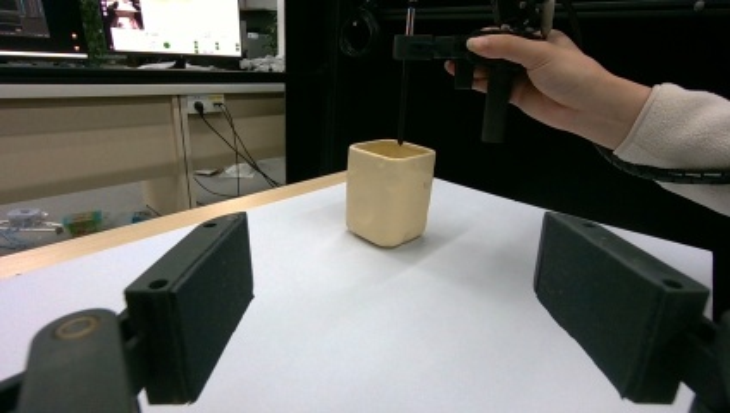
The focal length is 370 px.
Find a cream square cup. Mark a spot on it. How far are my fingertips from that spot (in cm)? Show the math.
Where the fingertips would meet: pixel (398, 227), depth ~ 11.2 cm
Cream square cup: pixel (388, 167), depth ~ 39.8 cm
Ahead = object depth - fingertip depth = 39.8 - 11.2 = 28.6 cm
Right of the fingertips ~ 1.6 cm
Down from the fingertips ~ -4.7 cm
Distance = sqrt(ahead**2 + right**2 + down**2) = sqrt(28.6**2 + 1.6**2 + (-4.7)**2) = 29.0 cm
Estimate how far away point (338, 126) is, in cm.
152.1
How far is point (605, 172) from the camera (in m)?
0.979
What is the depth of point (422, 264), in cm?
41.3
